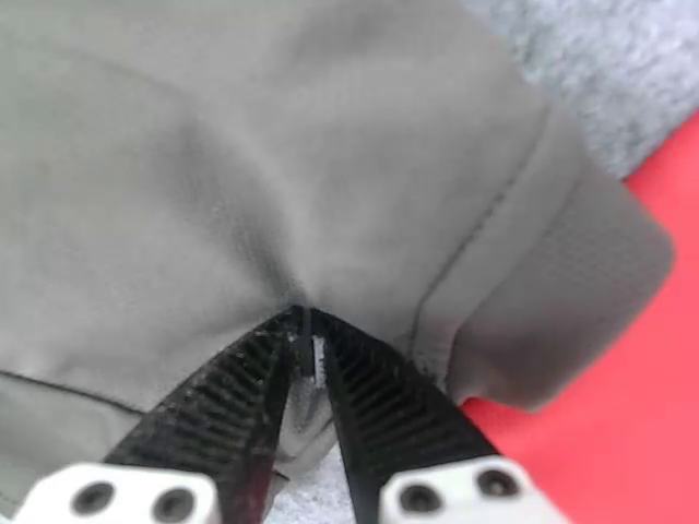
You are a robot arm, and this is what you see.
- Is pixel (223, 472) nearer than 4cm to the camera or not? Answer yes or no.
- No
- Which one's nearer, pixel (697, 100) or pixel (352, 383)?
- Pixel (697, 100)
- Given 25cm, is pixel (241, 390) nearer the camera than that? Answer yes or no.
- Yes
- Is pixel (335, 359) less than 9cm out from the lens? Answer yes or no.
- No
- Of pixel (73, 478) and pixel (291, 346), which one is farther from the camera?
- Pixel (291, 346)
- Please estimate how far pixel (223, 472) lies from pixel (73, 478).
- 2.2cm
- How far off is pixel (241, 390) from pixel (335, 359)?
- 2.4cm
